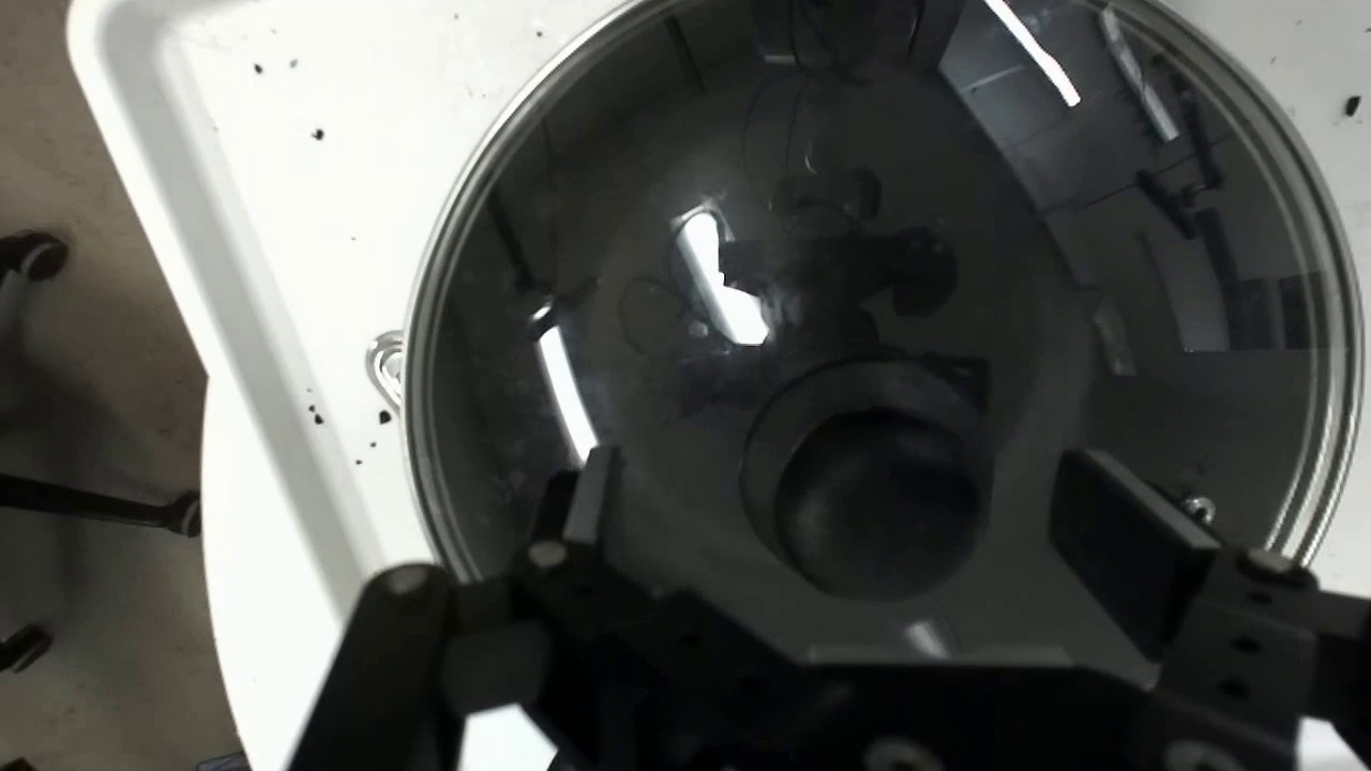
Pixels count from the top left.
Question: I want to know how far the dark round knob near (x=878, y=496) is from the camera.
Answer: 156 millimetres

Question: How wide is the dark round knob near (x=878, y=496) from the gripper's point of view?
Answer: 41 millimetres

